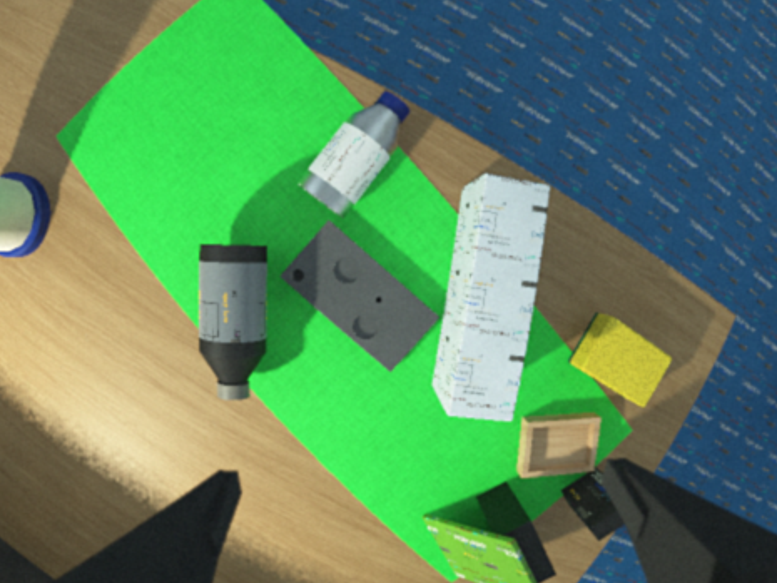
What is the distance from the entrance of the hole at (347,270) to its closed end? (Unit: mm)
3
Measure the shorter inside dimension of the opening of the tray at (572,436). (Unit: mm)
47
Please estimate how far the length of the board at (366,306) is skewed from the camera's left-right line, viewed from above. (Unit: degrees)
41
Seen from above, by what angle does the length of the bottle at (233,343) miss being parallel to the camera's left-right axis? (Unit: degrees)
89
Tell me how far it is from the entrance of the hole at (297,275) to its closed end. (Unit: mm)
9
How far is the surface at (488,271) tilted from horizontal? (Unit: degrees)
0
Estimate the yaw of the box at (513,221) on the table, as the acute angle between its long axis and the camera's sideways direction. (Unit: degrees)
81
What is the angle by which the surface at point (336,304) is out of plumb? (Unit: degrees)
90
